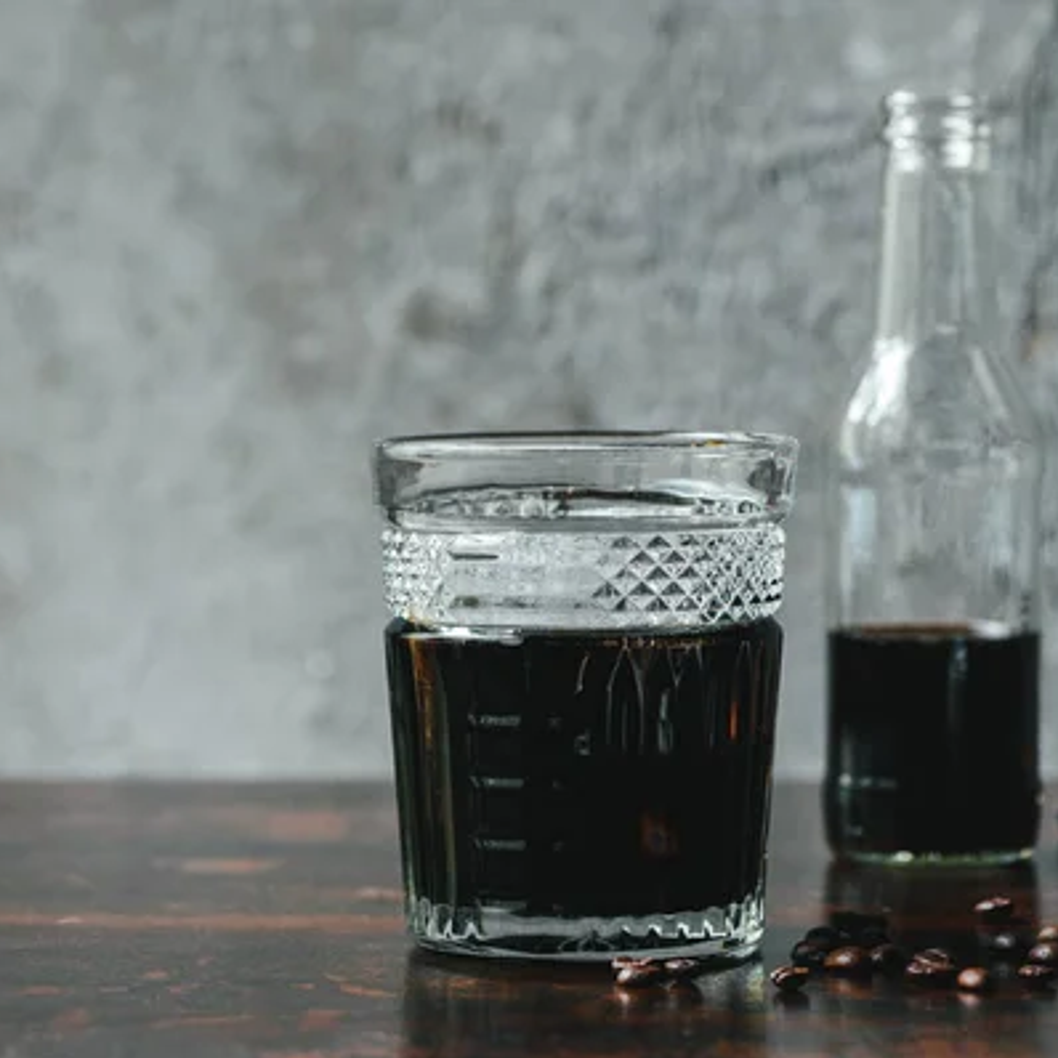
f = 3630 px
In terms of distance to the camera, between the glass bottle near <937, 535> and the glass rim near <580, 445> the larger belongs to the glass bottle.
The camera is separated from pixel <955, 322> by 90.9 centimeters.
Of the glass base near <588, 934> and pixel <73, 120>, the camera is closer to the glass base near <588, 934>.
